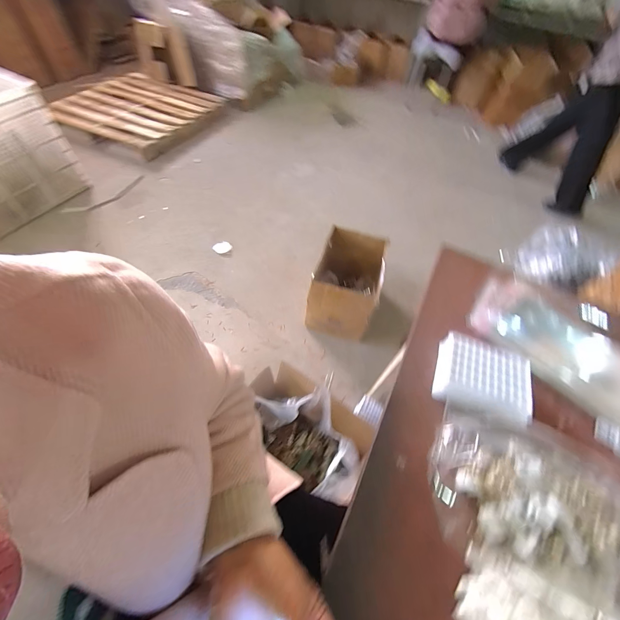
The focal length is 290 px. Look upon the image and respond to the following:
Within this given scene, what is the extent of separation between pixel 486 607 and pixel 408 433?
7.05 inches

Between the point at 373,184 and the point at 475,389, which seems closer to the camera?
the point at 475,389

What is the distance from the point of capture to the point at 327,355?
4.098ft

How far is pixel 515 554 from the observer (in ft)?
1.028

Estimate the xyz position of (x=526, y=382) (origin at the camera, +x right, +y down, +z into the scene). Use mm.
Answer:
(330, 110, 435)

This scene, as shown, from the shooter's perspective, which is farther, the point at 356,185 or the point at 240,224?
the point at 356,185

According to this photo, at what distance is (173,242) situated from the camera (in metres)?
1.604

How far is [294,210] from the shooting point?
183.3cm

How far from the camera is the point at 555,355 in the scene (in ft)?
1.656

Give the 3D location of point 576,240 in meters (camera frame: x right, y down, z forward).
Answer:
(1.323, -0.347, 1.418)

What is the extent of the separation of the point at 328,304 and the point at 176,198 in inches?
52.20

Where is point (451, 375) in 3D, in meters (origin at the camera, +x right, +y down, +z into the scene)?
(0.213, 0.098, 0.429)

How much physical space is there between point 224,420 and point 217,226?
1526mm

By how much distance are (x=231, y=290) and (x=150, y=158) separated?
1.427 meters

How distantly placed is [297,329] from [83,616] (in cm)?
112.6

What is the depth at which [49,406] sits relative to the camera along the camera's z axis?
0.165 metres

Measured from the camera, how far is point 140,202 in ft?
5.761

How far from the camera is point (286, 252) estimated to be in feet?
5.356

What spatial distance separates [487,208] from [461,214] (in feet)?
0.825

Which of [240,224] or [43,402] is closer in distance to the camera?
[43,402]

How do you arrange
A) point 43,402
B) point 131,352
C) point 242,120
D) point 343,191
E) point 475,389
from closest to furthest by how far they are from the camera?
1. point 43,402
2. point 131,352
3. point 475,389
4. point 343,191
5. point 242,120

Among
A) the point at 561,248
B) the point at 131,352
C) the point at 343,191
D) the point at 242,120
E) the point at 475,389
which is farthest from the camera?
the point at 242,120

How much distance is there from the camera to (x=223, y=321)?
1326 millimetres
